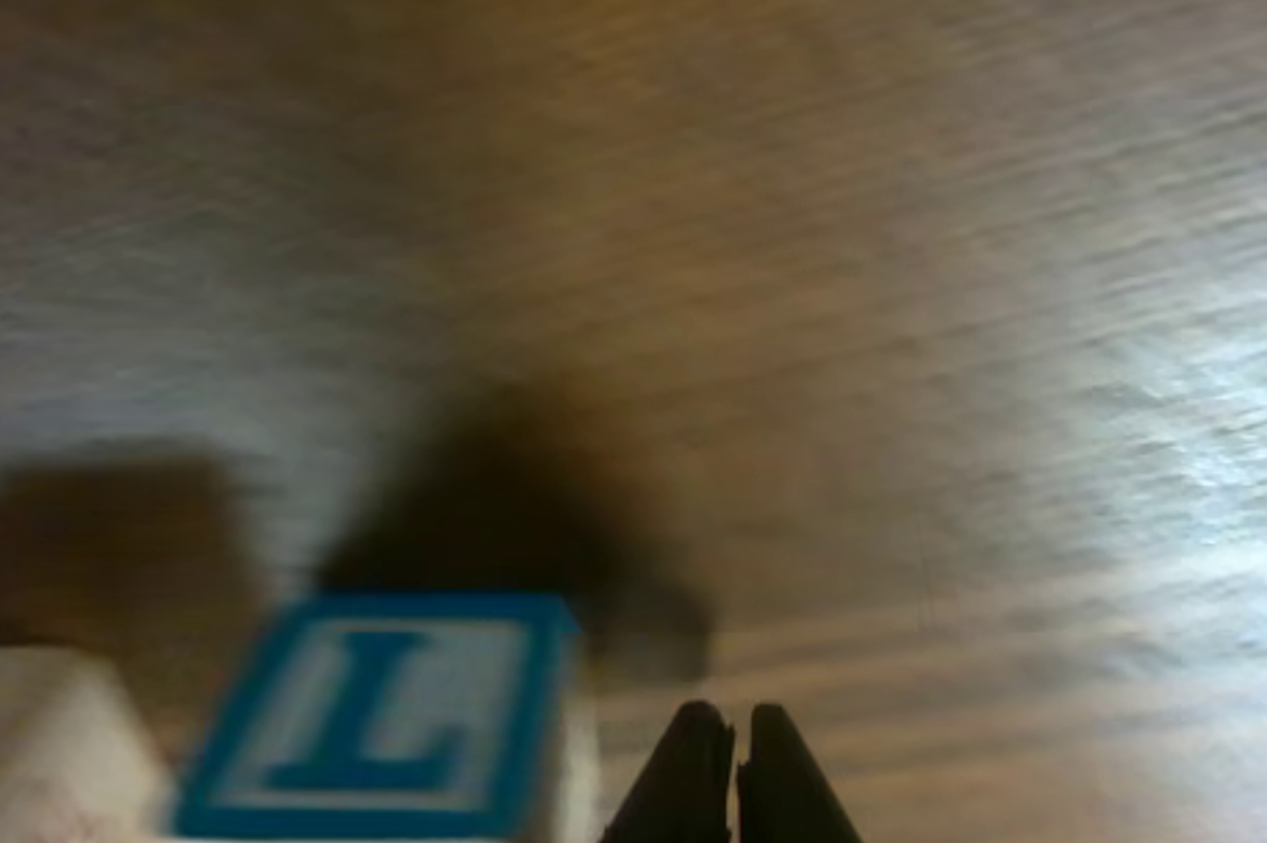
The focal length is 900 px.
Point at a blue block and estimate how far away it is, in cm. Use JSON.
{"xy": [383, 730], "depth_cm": 8.1}
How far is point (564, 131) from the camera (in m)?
0.071
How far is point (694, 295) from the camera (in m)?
0.079
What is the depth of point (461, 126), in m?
0.071
